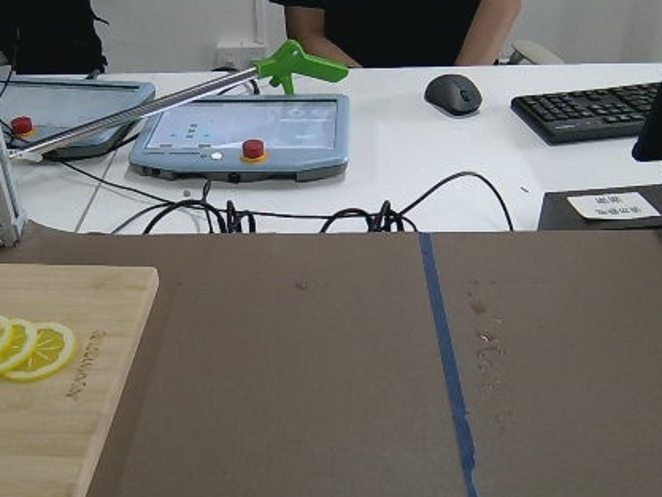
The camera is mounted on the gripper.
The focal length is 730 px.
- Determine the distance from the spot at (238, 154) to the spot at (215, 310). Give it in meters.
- approx 0.433 meters
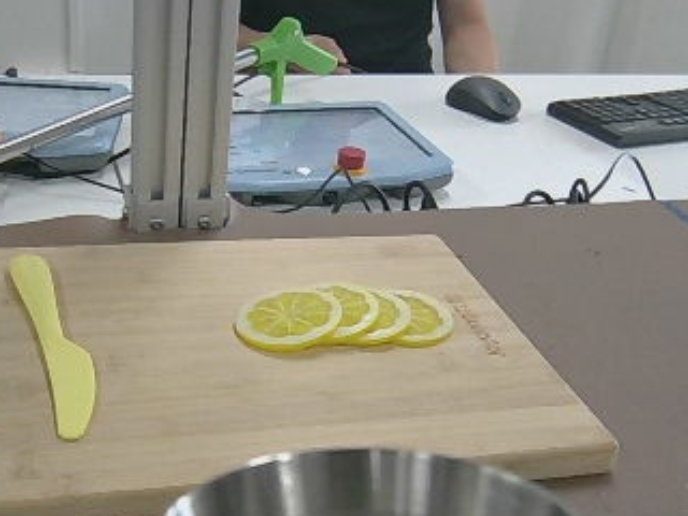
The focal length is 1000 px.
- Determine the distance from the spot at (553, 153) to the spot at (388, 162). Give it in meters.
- approx 0.265 meters
